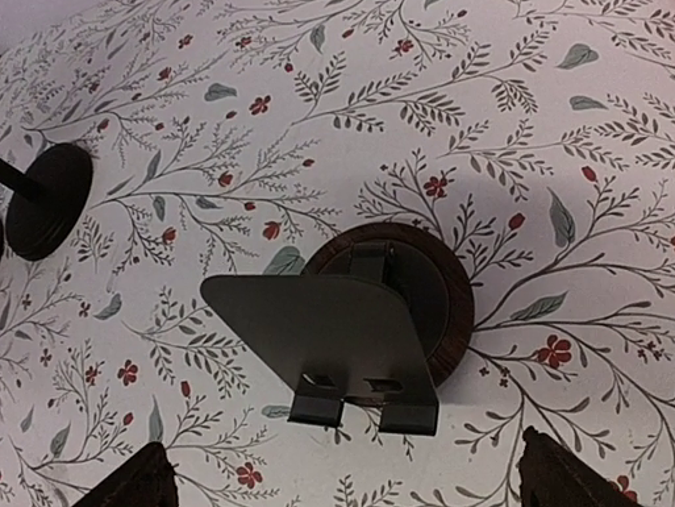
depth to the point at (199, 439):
23 cm.
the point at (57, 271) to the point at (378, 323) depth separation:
18 cm.
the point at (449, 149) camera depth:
24 cm.
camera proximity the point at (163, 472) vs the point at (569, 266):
The point at (163, 472).
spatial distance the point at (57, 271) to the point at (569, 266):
35 cm.
